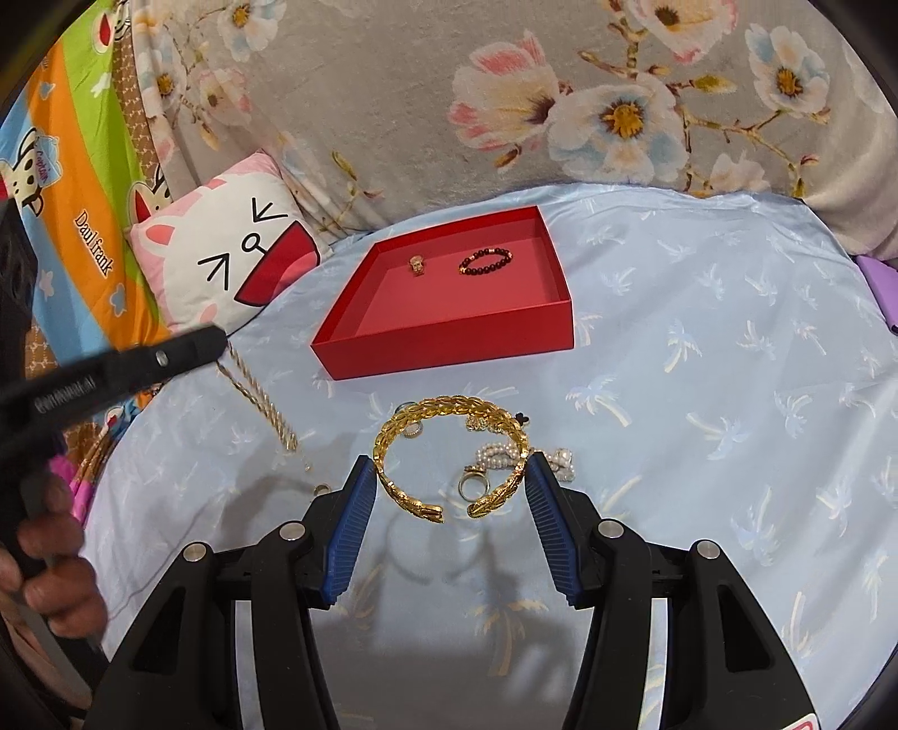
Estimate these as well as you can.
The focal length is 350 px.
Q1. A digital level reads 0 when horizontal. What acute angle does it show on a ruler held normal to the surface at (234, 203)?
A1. 39°.

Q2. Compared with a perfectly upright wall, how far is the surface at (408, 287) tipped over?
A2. 87°.

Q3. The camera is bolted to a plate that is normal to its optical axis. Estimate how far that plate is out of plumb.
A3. 39°.

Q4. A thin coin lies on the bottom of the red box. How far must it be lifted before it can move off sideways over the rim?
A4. 4.6 cm.

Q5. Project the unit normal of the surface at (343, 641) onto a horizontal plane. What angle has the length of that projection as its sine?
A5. 0°.

